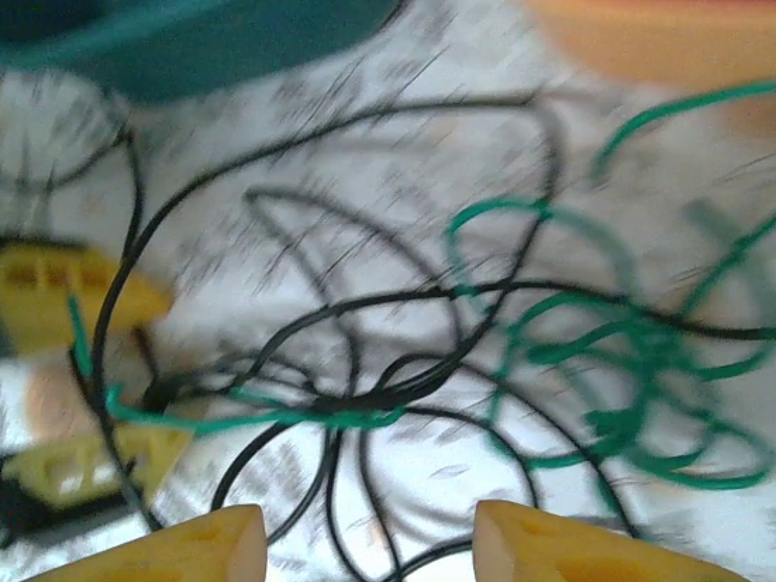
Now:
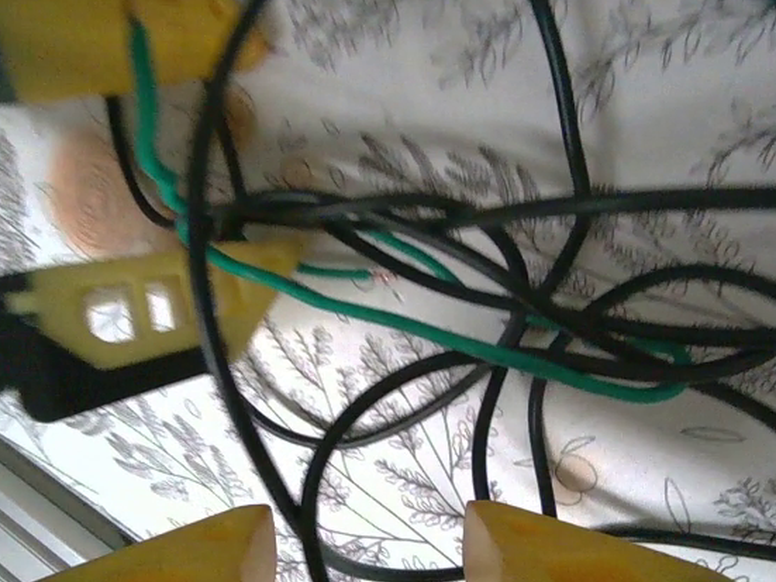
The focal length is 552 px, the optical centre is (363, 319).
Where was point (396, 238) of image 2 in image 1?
[242, 389]
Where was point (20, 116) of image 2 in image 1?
[9, 364]
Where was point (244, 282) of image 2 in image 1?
[143, 432]
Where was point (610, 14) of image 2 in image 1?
[328, 242]
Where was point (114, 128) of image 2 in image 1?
[67, 357]
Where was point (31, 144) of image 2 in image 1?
[11, 381]
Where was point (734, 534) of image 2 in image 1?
hidden
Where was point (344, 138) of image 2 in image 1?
[207, 335]
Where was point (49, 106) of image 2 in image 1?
[24, 351]
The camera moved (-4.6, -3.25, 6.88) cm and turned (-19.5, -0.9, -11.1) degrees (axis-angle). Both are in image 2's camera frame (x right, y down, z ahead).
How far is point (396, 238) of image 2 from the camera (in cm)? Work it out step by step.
Match in image 1: (242, 389)
Lens distortion: small
Corrected for the turn = (242, 389) rotated by (19.5, 0.9, 11.1) degrees = (256, 176)
Parallax in x = 256 - 396 = -140 px
Pixels from centre = 256 - 363 = -107 px
Depth = (focal length * move right - pixels from centre * move ahead) / parallax = (552 * (-4.6) - (-107) * 6.88) / (-140) = (-2539.2 - (-736.16)) / (-140) = -1803.04 / (-140) = 12.9 cm
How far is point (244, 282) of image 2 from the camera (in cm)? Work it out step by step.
Match in image 1: (143, 432)
Lens distortion: small
Corrected for the turn = (143, 432) rotated by (19.5, 0.9, 11.1) degrees = (153, 200)
Parallax in x = 153 - 244 = -91 px
Pixels from centre = 153 - 363 = -210 px
Depth = (focal length * move right - pixels from centre * move ahead) / parallax = (552 * (-4.6) - (-210) * 6.88) / (-91) = (-2539.2 - (-1444.8)) / (-91) = -1094.4 / (-91) = 12.0 cm
